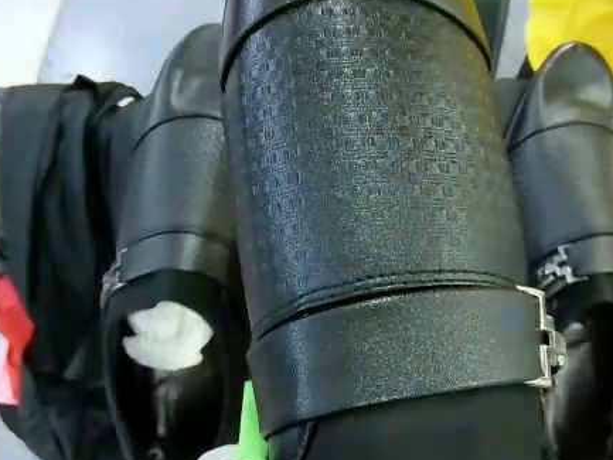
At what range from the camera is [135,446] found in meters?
0.248

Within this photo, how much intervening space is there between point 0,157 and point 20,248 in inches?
5.41

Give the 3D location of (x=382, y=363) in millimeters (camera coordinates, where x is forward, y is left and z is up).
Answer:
(89, -14, -23)

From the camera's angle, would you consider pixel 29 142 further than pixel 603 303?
Yes

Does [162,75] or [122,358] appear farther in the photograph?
[162,75]

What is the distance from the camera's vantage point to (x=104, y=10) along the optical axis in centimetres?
163.7

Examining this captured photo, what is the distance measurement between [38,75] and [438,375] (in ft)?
6.121

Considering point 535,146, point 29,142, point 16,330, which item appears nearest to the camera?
point 535,146

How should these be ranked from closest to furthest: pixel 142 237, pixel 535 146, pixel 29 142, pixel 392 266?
pixel 392 266, pixel 142 237, pixel 535 146, pixel 29 142

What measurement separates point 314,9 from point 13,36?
202.5 centimetres

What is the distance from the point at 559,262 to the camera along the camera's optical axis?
24.1 centimetres

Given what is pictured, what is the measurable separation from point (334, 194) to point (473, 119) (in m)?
0.036

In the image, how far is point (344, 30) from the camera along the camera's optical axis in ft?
0.346

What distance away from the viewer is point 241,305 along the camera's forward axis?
251mm

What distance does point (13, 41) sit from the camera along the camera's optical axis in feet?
5.388

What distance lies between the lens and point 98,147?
643mm

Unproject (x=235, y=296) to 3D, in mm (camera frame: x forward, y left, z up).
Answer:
(248, 34, -32)

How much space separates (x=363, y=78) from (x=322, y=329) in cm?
5.1

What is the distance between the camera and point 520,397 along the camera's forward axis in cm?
9.1

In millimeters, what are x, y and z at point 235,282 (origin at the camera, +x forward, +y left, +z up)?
(252, 35, -26)

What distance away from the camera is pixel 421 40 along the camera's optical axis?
106 millimetres

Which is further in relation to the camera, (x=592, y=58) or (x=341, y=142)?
(x=592, y=58)
